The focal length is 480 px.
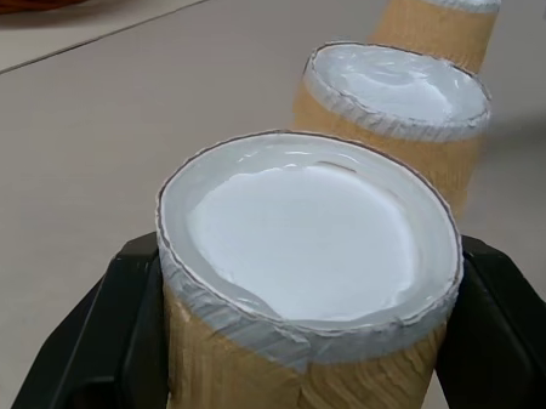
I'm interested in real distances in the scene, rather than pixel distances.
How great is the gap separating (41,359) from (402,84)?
126 millimetres

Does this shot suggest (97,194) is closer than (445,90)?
No

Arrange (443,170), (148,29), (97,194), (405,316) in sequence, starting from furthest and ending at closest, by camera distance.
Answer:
(148,29) > (97,194) > (443,170) > (405,316)

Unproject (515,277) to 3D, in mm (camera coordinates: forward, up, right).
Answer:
(77, -12, 38)

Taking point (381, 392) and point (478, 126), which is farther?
point (478, 126)

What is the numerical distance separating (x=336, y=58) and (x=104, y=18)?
25.1 cm

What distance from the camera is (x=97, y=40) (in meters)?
0.31

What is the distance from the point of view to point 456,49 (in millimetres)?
235

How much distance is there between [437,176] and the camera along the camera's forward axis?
0.439 ft

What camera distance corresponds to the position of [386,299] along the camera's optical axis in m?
0.07

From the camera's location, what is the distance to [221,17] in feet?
1.24

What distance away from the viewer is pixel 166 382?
79 mm

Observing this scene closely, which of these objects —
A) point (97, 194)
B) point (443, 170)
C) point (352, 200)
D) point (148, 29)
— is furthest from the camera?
point (148, 29)

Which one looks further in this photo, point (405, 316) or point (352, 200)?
point (352, 200)

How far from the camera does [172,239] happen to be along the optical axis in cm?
7.5

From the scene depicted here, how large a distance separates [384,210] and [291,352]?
0.04 metres

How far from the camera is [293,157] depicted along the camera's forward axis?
0.10 metres

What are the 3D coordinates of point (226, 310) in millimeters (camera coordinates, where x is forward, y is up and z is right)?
(66, -15, -7)

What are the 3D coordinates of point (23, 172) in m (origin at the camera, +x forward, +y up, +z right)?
(0.205, 0.014, -0.109)

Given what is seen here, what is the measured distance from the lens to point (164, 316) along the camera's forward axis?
79 mm

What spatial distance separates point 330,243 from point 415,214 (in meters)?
0.02

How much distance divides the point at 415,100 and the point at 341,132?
2.9 centimetres

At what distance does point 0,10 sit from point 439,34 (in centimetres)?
27.8
